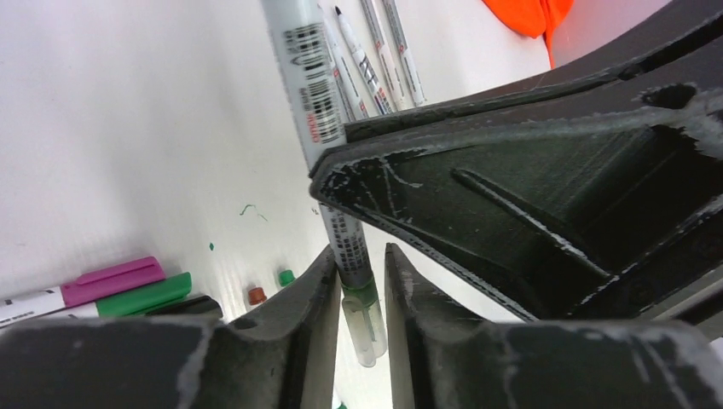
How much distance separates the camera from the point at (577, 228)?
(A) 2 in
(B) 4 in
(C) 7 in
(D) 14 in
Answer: (B)
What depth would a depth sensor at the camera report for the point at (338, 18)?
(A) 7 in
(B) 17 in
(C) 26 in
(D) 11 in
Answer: (D)
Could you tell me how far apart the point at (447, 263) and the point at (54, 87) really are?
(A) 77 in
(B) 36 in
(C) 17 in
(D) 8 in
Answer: (D)
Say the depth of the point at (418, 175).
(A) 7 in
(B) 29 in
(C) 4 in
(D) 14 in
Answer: (C)
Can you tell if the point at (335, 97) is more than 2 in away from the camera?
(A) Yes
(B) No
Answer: (A)
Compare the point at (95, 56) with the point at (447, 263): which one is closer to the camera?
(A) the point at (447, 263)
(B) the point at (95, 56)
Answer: (A)
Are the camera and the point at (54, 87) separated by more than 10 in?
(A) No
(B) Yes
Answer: (A)
